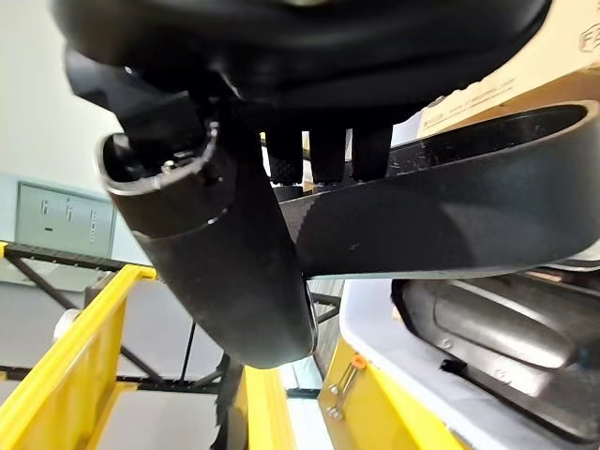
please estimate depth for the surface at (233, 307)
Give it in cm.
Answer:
around 7.6 centimetres
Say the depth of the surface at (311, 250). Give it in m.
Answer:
around 0.101 metres
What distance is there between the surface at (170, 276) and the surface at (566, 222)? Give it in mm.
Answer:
around 101 millimetres
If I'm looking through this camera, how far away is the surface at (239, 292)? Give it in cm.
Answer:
around 7.4 centimetres
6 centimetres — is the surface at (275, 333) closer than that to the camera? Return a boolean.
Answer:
false
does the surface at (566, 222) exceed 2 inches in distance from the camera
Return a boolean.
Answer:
true
